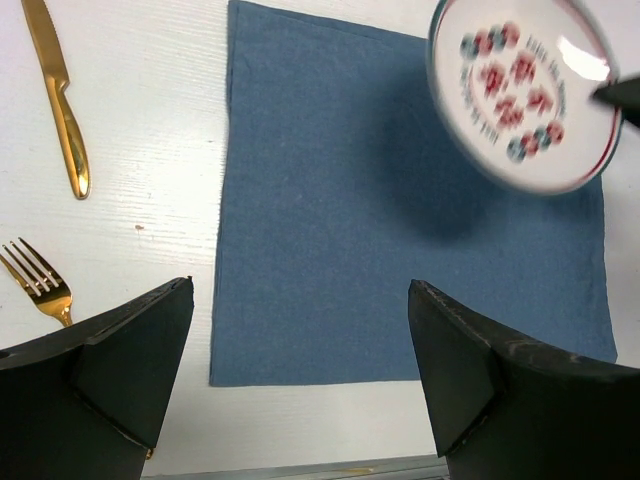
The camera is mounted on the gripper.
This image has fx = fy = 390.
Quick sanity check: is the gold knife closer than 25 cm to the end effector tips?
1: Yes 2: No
2
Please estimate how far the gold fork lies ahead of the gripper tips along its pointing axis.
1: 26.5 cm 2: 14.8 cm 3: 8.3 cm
3
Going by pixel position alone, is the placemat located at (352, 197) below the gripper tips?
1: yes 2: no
2
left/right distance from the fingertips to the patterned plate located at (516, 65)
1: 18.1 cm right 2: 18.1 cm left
1
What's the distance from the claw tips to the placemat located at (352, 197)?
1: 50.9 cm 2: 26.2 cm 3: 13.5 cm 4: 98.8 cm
2
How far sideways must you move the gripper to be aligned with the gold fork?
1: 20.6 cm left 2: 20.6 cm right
1
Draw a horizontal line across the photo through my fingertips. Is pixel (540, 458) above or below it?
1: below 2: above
1
